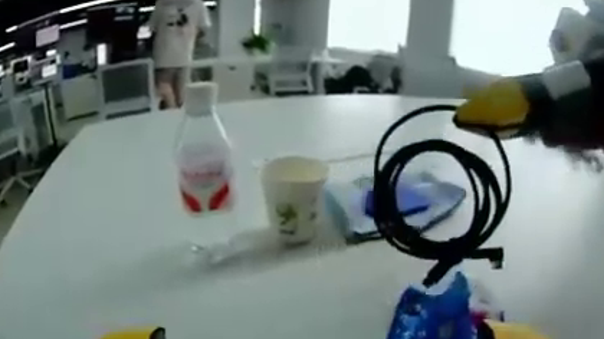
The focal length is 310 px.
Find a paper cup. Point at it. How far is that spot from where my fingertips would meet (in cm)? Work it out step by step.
Where the fingertips would meet: pixel (306, 317), depth ≈ 12.4 cm
Paper cup: pixel (296, 226), depth ≈ 32.4 cm
Ahead = object depth - fingertip depth = 32.4 - 12.4 = 20.0 cm
Right of the fingertips ≈ -1.4 cm
Down from the fingertips ≈ -2.3 cm
Straight-line distance = √(ahead² + right² + down²) = √(20.0² + (-1.4)² + (-2.3)²) = 20.2 cm
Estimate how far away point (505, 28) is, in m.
1.885
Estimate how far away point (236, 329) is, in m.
0.234
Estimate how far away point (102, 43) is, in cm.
221.0
